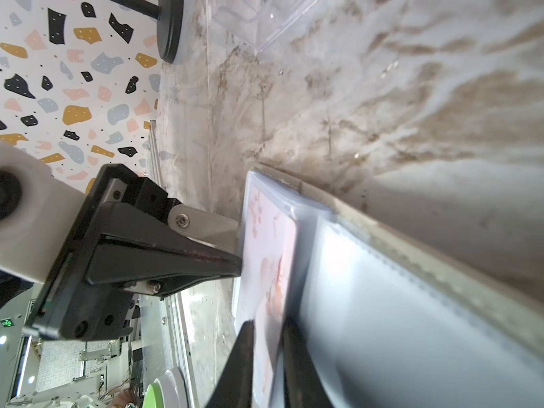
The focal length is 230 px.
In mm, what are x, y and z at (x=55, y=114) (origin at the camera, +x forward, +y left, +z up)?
(491, 474, 183)

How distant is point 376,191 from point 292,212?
1.15 inches

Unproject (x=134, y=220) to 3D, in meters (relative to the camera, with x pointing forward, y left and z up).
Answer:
(0.130, 0.079, -0.009)

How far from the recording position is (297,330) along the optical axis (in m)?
0.087

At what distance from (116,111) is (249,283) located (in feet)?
1.954

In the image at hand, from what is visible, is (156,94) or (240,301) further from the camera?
(156,94)

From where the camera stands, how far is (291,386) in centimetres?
6.4

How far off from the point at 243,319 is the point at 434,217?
0.331ft

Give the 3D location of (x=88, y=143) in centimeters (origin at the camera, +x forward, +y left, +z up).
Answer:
(55.5, 45.4, 14.0)

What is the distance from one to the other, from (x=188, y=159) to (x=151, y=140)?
0.349m

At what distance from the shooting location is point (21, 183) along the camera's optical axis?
9.0 cm

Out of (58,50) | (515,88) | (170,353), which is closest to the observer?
(515,88)

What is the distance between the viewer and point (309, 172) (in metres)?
0.105

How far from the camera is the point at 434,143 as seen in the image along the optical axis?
65 mm

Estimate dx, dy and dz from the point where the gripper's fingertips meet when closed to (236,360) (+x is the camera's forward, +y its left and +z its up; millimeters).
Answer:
(-24, 10, 4)

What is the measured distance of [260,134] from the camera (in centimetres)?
14.0

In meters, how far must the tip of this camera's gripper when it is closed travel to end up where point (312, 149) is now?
0.076

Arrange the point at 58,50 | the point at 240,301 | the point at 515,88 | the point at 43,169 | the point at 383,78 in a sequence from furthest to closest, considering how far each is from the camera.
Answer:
the point at 58,50
the point at 240,301
the point at 43,169
the point at 383,78
the point at 515,88

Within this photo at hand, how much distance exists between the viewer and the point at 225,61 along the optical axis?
0.185 metres

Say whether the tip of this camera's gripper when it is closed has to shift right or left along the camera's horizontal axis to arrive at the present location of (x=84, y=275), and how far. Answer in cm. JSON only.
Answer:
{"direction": "left", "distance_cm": 9.7}

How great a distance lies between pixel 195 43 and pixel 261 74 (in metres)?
0.171

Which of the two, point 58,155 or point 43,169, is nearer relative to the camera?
point 43,169

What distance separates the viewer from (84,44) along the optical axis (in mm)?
434

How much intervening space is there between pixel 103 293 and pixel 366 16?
175mm

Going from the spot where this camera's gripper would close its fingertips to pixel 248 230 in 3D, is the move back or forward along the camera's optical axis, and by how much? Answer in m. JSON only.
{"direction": "forward", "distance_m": 0.028}

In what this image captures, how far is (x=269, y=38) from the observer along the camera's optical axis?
132 mm

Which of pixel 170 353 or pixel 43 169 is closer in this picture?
pixel 43 169
